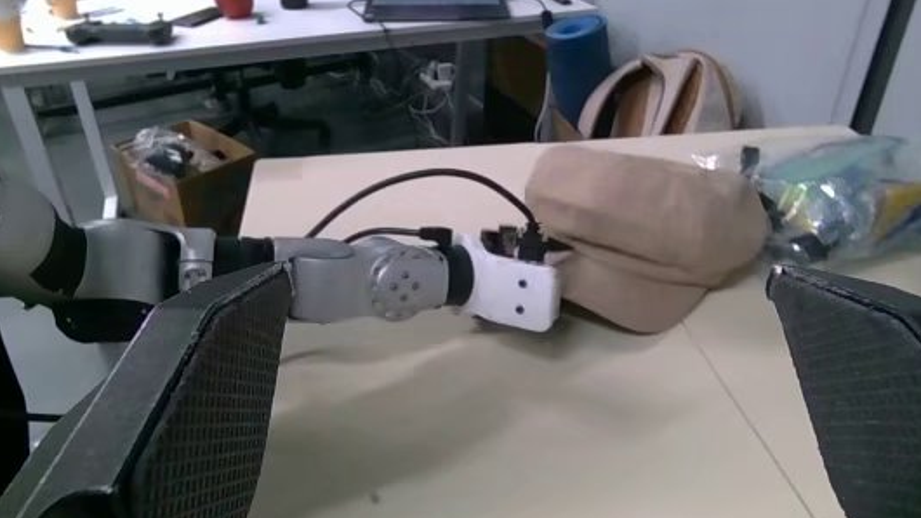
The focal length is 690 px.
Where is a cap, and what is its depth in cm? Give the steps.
Position in the image: (659, 232)
Edge pixels: (625, 327), (657, 158)
Size in the image = sqrt((657 - 625)**2 + (327 - 158)**2) = 172 px
Real size ~ 15.3 cm
Depth = focal length * real size / size in the image = 690 * 15.3 / 172 = 61.4 cm
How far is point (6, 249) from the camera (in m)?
0.34
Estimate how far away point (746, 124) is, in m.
1.46
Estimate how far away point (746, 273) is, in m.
0.63
